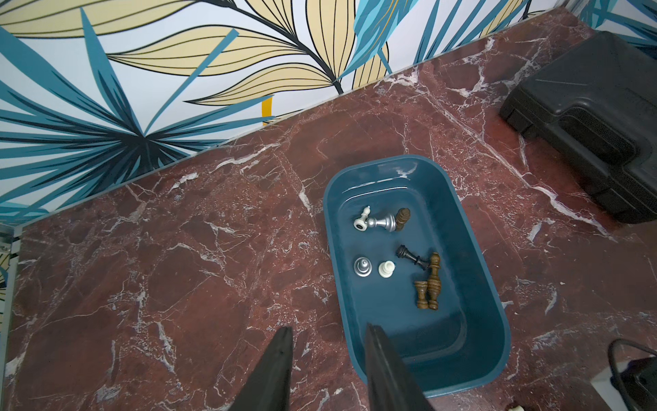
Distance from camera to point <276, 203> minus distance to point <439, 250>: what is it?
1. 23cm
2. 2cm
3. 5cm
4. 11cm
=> 3.
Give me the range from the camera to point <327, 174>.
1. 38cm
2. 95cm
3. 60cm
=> 1.
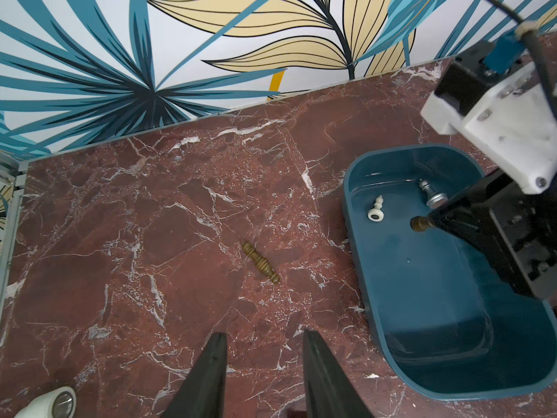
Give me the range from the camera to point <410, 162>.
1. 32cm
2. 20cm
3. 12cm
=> 1.
